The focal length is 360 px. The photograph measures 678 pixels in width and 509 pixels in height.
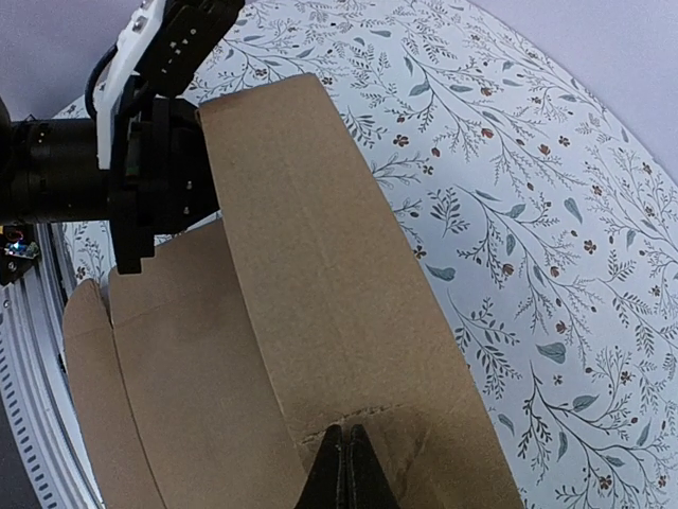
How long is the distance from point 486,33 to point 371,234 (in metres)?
0.521

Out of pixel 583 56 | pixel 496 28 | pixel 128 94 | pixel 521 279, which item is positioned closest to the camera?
pixel 128 94

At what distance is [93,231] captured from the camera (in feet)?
1.119

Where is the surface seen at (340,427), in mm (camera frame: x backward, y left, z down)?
(-93, 0, 49)

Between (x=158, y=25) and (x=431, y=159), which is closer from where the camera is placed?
(x=158, y=25)

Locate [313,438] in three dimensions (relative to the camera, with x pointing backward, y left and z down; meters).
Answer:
(-0.092, 0.008, 0.052)

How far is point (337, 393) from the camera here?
0.098 m

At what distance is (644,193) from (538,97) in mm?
192

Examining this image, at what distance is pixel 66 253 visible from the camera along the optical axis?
333mm

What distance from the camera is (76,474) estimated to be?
0.790ft

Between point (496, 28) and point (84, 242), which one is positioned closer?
point (84, 242)

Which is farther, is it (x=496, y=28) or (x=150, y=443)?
(x=496, y=28)

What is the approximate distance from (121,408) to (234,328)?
0.450ft

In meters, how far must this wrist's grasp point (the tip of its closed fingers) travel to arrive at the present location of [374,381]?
0.019

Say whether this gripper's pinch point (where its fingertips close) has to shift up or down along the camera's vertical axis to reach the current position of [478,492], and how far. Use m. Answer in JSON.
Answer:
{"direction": "down", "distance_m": 0.018}

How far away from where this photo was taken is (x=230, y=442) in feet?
0.850

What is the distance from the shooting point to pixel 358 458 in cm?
7.3

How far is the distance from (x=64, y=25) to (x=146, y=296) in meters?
0.445

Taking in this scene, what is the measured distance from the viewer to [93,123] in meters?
0.145

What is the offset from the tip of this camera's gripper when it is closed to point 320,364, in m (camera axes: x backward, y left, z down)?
(-0.009, 0.007, -0.020)

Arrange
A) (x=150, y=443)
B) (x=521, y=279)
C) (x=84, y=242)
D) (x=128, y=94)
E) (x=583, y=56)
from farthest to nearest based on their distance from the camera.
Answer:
(x=583, y=56) > (x=84, y=242) > (x=521, y=279) > (x=150, y=443) > (x=128, y=94)

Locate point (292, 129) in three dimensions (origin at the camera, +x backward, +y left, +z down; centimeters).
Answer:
(-14.5, 2.0, -5.1)

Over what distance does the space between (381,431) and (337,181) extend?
87 mm

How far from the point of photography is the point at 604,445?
24.5cm

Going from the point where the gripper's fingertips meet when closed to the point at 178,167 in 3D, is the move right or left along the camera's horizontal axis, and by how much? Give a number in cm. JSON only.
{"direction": "left", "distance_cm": 7.9}

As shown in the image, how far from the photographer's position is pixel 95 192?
147mm

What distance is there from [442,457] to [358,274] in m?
0.062
